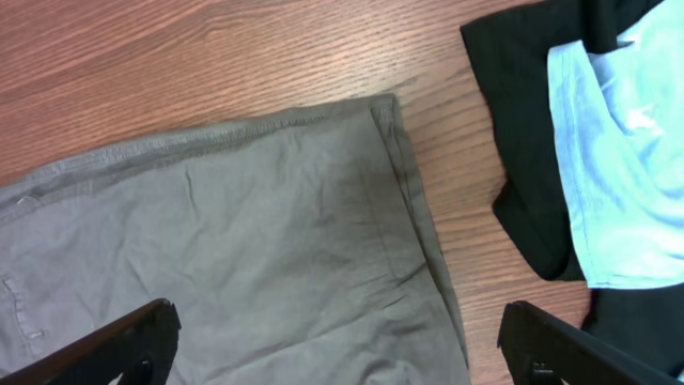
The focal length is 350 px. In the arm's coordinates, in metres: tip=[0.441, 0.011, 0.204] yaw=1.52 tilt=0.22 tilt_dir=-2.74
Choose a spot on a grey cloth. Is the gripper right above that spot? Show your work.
Grey cloth: pixel (252, 218)
Where the gripper would land: (363, 175)
Offset right in the image: about -0.101 m
Offset up in the image: about -0.043 m
Image right, in the arm's axes = (cos(yaw), sin(yaw)) = (cos(1.52), sin(1.52)) = (0.051, 0.999)
Image up, in the arm's axes = (-sin(yaw), cos(yaw)) = (-0.999, 0.051)
Move = offset right * image right + offset up * image up = -0.101 * (0.051, 0.999) + (-0.043) * (-0.999, 0.051) = (0.038, -0.103) m
Target = tip + move = (0.441, 0.011) + (0.038, -0.103) = (0.479, -0.092) m
Length of the move = sqrt(0.038^2 + (-0.103)^2) = 0.110 m
Lined up (within 0.02 m)? 0.110 >= 0.02, so no
